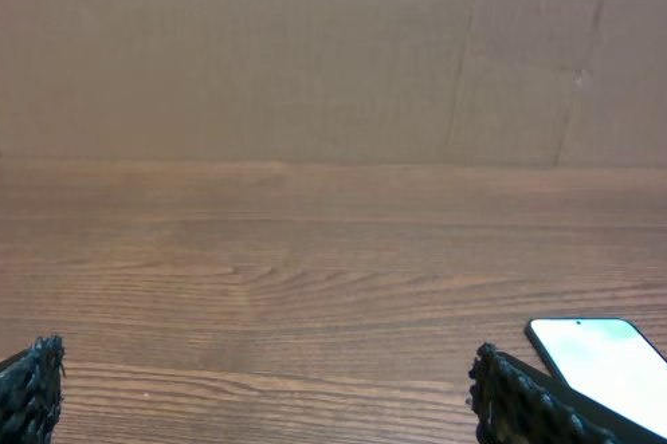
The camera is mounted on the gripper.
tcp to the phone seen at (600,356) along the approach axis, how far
The axial distance from the jaws to the phone seen at (600,356) is 6.1 inches.
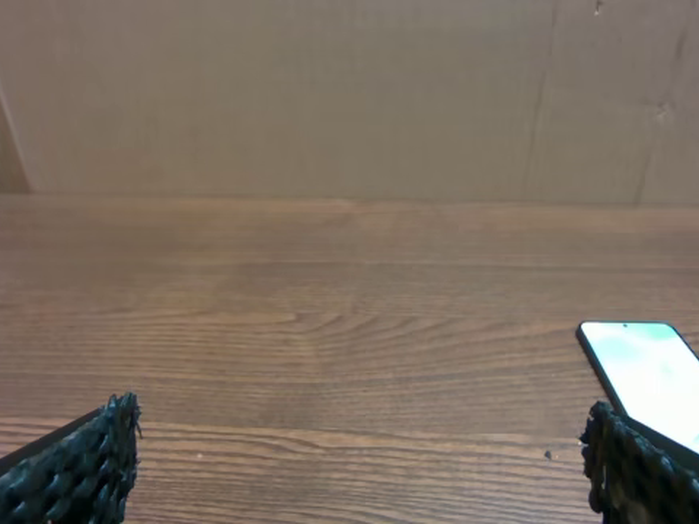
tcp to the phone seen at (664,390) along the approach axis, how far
The axial distance from the jaws to the phone seen at (664,390) is 6.9 inches.
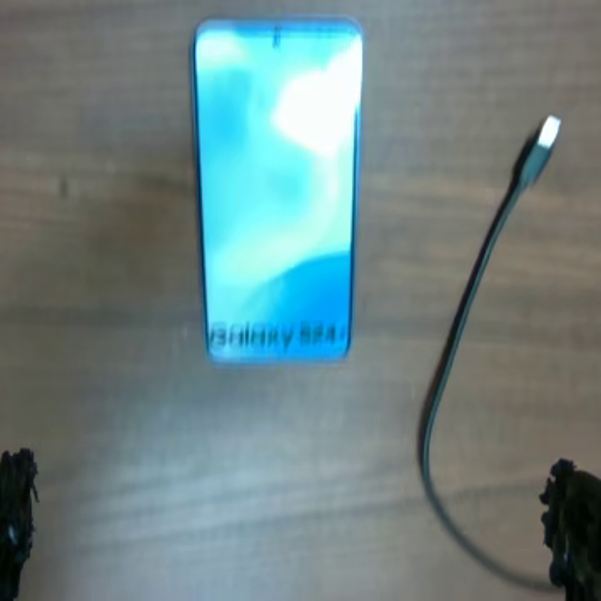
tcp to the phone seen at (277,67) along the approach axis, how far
The axial distance from the jaws to the phone seen at (277,67) is 7.5 inches.
